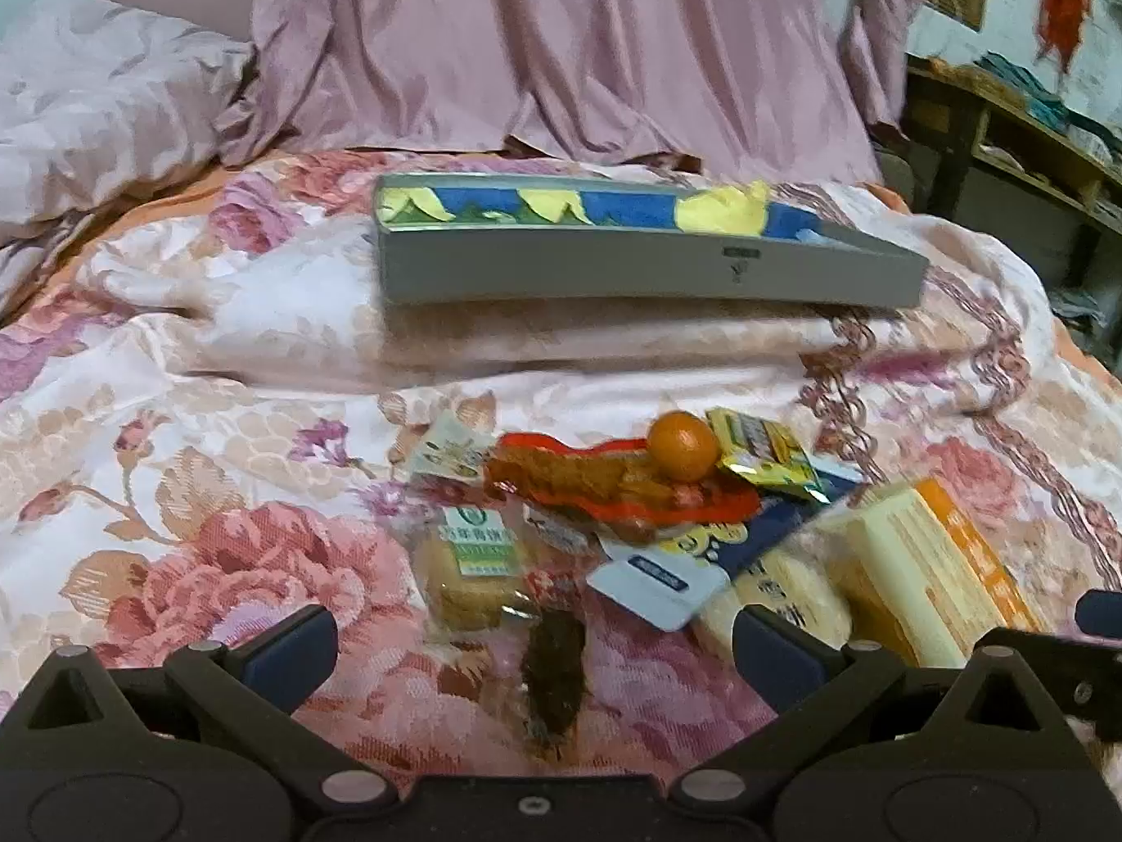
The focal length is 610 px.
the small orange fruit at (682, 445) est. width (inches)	1.4
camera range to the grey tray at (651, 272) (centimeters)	29.4
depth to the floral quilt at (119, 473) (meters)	0.245
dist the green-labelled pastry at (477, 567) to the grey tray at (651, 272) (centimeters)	16.9
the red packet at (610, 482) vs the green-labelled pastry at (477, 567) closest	green-labelled pastry
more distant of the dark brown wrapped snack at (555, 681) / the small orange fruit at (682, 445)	small orange fruit
